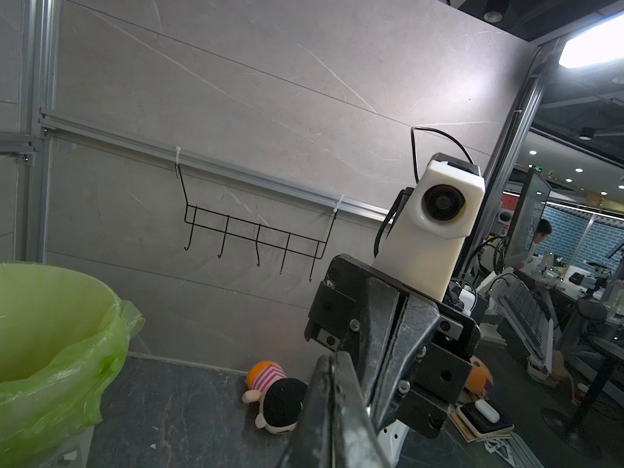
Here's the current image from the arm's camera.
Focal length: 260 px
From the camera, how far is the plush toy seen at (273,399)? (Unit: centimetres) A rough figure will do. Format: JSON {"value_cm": 59}
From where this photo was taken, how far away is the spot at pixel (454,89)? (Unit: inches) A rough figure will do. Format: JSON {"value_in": 23}
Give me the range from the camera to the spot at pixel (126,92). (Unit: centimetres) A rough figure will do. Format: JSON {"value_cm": 59}
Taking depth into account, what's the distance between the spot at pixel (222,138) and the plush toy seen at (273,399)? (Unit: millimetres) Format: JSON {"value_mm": 555}
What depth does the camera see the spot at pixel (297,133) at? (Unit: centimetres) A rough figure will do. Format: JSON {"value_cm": 62}
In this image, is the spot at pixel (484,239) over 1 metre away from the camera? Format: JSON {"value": false}
